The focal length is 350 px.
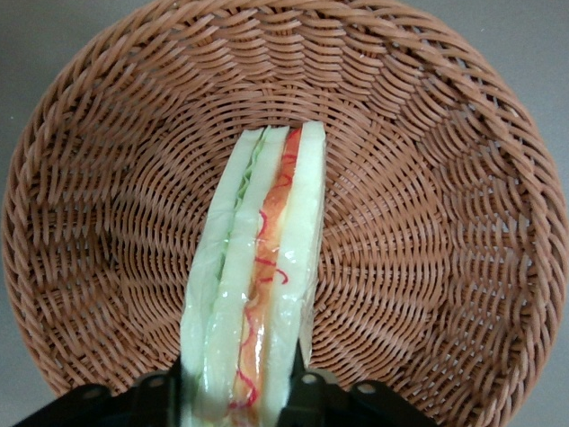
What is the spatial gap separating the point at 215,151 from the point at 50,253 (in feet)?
0.366

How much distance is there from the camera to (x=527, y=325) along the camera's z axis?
0.564 feet

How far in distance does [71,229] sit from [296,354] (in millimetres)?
159

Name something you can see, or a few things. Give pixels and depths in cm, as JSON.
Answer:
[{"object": "sandwich", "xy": [238, 394], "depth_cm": 12.0}]

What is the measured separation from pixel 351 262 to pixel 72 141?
172 millimetres

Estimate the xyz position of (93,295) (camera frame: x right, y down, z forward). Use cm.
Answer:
(-12.1, 5.2, 22.1)

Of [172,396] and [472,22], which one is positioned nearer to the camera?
[172,396]

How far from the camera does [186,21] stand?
16.6cm

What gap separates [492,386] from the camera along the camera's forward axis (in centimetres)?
18.3

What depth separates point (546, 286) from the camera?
16.6 centimetres

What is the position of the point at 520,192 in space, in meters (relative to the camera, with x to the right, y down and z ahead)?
(0.113, -0.010, 0.165)

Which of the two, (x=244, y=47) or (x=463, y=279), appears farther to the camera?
(x=463, y=279)

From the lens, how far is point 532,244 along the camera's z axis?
0.167 meters

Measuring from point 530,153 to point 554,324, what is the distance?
0.279 ft

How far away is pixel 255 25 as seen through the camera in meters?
0.172

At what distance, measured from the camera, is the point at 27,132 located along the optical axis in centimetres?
17.6

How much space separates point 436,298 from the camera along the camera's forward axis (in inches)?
8.43
